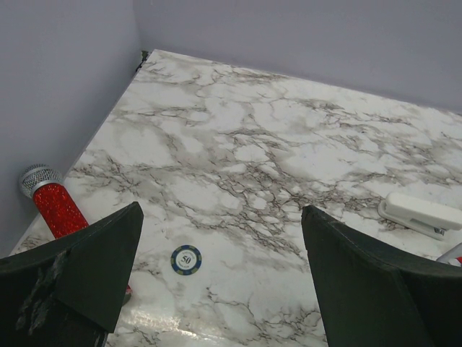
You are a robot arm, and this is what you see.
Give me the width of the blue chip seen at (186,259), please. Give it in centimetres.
About 4.0 cm across.
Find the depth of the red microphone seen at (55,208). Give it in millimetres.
Depth: 353 mm.
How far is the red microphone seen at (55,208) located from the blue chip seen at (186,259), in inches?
I get 7.0 in.
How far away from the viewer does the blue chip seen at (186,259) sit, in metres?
It's 0.369 m away.
